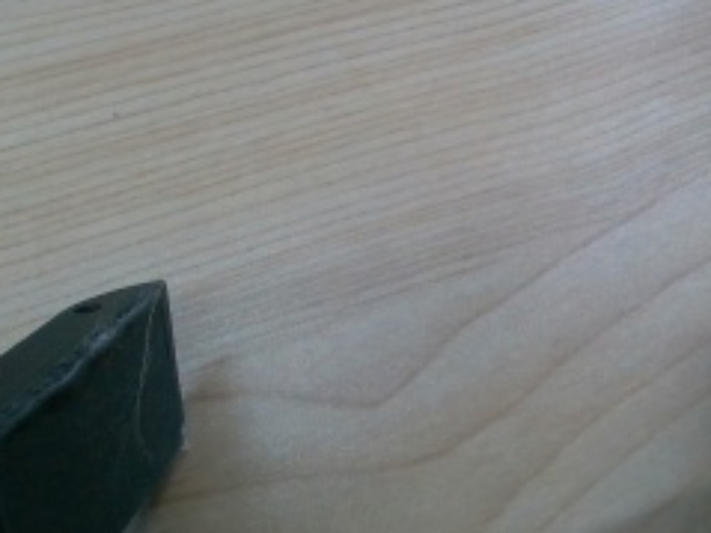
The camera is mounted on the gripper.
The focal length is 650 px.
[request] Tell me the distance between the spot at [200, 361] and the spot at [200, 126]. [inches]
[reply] 1.8 inches
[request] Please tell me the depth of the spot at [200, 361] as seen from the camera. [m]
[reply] 0.105 metres
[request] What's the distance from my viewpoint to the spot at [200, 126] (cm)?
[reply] 12.6 centimetres
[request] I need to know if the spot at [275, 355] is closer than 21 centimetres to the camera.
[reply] Yes
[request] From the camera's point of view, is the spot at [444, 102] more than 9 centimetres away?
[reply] Yes
